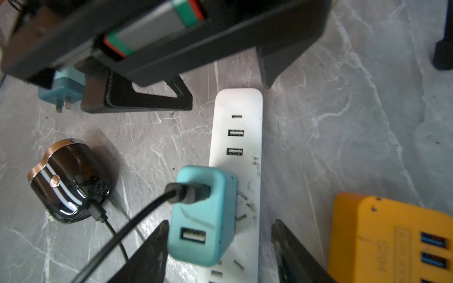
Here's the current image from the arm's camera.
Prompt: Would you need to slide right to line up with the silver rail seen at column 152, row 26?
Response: No

